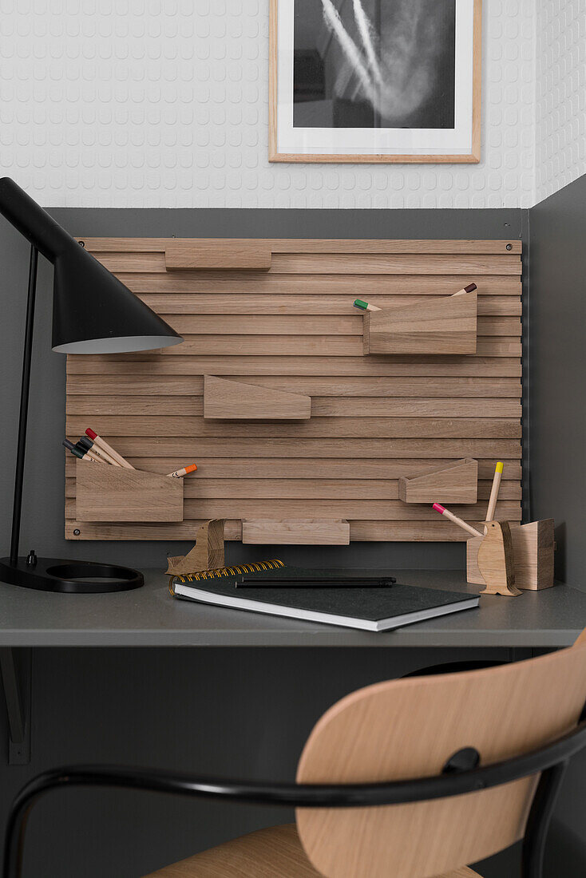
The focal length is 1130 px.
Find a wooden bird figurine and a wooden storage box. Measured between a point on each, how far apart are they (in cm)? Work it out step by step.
Wooden bird figurine: pixel (497, 560), depth ≈ 144.2 cm
Wooden storage box: pixel (423, 327), depth ≈ 157.3 cm
Offset in the image plane ≈ 31.9 cm
Depth offset = 157.3 - 144.2 = 13.1 cm
Total distance = √(offset in the image plane² + depth offset²) = √(31.9² + 13.1²) = 34.5 cm
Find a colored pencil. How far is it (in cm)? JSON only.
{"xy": [495, 492], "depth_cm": 156.2}
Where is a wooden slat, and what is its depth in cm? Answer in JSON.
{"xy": [306, 426], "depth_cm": 162.2}
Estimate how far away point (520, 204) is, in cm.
165.0
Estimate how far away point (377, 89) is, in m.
1.635
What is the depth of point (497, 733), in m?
1.017
